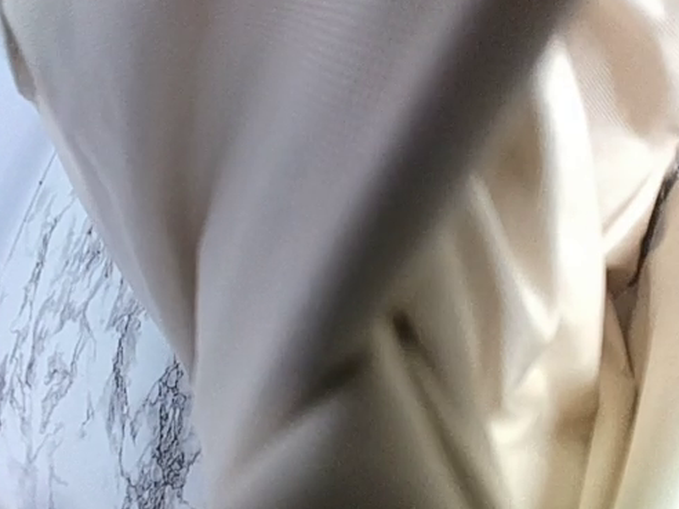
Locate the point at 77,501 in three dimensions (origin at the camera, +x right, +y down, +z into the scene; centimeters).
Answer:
(-19.4, 18.4, 27.6)

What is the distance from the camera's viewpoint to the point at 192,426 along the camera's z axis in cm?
26.3

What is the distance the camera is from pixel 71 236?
37.5 cm

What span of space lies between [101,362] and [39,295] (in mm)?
123

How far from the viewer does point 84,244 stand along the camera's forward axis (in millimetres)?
362

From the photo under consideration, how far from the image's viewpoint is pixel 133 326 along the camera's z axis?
30.8 centimetres

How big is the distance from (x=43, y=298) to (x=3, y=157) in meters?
0.19

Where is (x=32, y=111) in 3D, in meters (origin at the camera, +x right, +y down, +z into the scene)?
(-0.353, -0.161, 0.438)

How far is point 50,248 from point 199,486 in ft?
0.90

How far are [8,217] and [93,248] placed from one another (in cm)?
19.1

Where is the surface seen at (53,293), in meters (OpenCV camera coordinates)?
(-0.254, 0.035, 0.360)

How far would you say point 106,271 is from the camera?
1.111 ft

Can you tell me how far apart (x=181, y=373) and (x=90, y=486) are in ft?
0.40

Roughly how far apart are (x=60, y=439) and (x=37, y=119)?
1.173 ft

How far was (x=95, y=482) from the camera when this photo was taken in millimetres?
276

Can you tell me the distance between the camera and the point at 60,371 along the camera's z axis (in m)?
0.33

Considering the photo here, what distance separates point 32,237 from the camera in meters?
0.40

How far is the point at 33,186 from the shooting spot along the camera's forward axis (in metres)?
0.44
